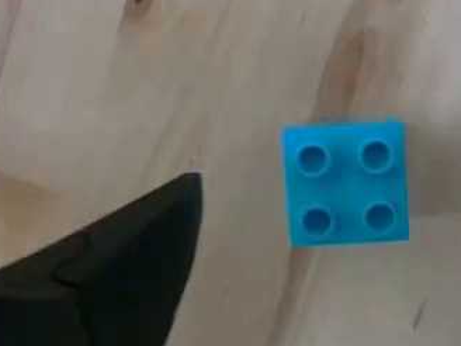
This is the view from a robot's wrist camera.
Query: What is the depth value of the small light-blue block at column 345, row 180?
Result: 11.9 centimeters
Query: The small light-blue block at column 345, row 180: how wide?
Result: 3.1 centimeters
